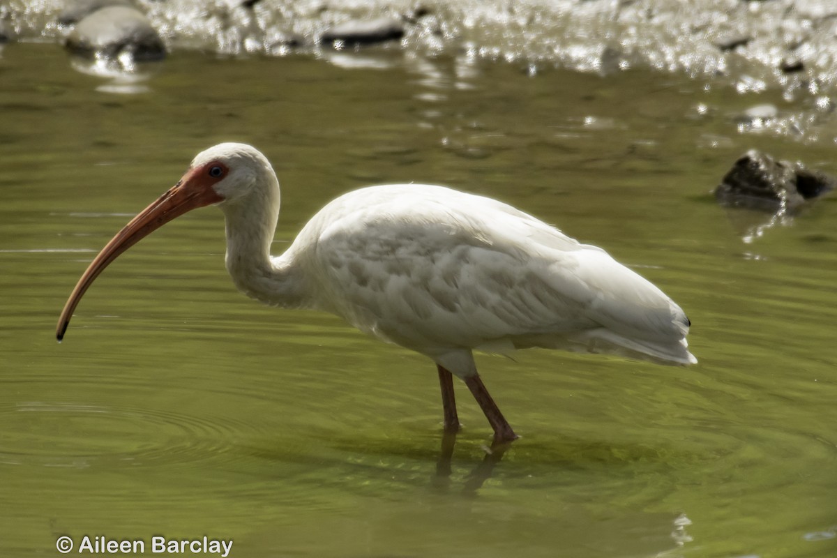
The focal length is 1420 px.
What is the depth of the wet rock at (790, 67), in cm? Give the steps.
Endpoints: (779, 66), (804, 65)
Physical span ~ 30.7 cm
Apparent span = sqrt((804 - 779)**2 + (66 - 65)**2) = 25 px
Distance = focal length * physical span / apparent span = 1420 * 30.7 / 25 = 1743.8 cm
